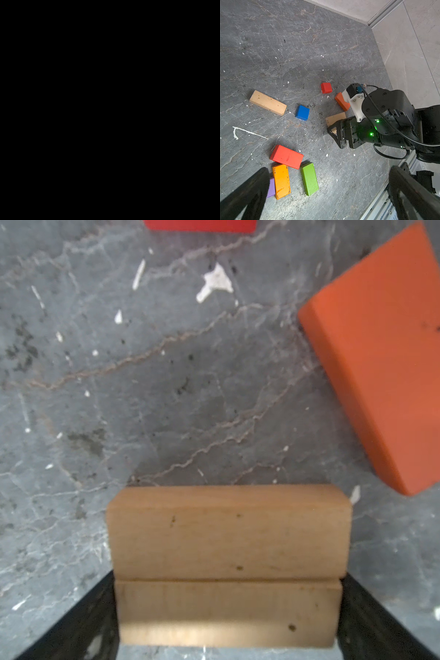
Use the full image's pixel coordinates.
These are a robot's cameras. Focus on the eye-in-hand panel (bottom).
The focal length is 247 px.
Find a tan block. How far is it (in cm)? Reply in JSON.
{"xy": [228, 611], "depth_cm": 8.0}
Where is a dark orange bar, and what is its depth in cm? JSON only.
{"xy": [399, 361], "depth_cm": 6.4}
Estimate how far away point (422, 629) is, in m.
0.10
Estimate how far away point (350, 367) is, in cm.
6.4
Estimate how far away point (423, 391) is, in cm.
6.5
